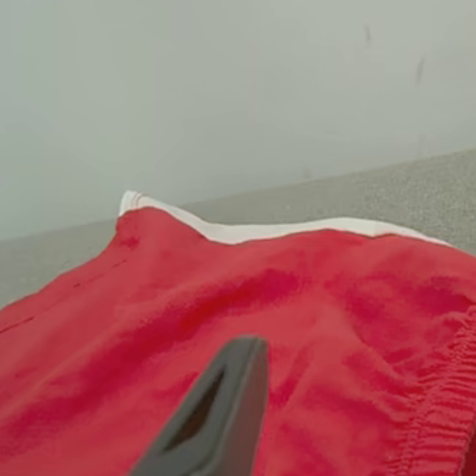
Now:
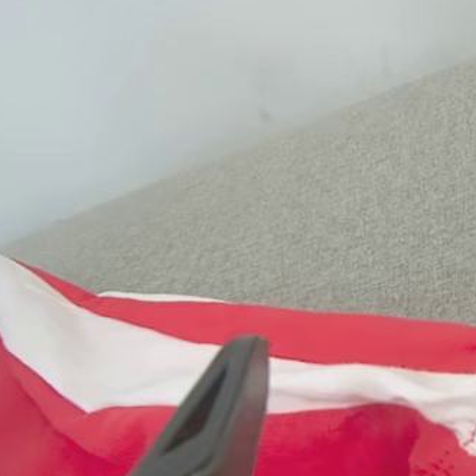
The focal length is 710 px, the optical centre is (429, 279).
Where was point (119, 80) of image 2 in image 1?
[190, 117]
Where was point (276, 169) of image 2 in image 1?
[343, 191]
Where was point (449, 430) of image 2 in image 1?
out of view
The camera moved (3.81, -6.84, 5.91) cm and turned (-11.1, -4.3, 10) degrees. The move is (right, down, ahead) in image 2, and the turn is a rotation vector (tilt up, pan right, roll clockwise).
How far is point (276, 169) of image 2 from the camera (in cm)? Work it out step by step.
In image 1: (343, 191)
Lens distortion: small
Without the rotation = (343, 191) rotated by (11.1, 4.3, -10) degrees = (367, 60)
Parallax in y = 60 - 169 = -109 px
Pixels from centre = 60 - 279 = -219 px
Depth = (focal length × move down - pixels from centre × move ahead) / parallax = (710 × (-6.84) - (-219) × 5.91) / (-109) = (-4856.4 - (-1294.29)) / (-109) = -3562.11 / (-109) = 32.7 cm
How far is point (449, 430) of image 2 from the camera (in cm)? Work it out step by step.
In image 1: out of view, so can't triangulate
Depth by eye ≈ 13.3 cm
